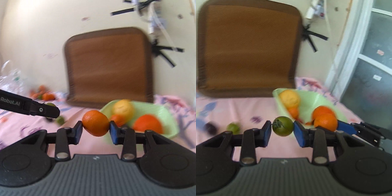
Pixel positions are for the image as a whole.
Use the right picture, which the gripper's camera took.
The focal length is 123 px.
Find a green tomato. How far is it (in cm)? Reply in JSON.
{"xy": [283, 126], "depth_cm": 13.9}
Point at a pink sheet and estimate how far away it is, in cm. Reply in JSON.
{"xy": [241, 110], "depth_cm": 30.2}
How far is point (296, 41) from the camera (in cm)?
44.2
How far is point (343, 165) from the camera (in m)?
0.051
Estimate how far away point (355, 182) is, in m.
0.038
